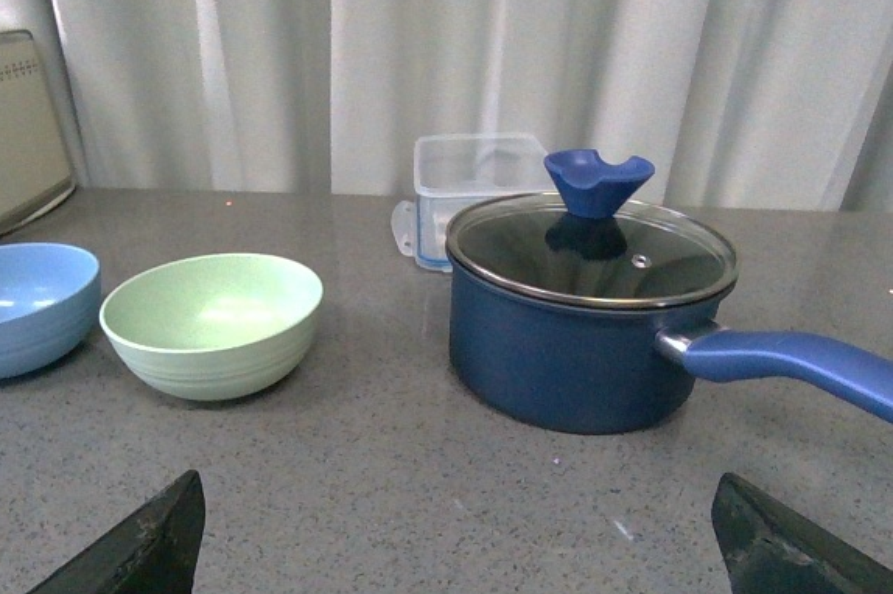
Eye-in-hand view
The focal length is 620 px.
Does the TCP fall short of the green bowl at pixel (210,327) after 440 millimetres along its heading? (yes/no) No
Where is the green bowl at pixel (210,327) left-right relative to the gripper fingers, and how far? (Unit: millimetres) Use signs: + is right. -137
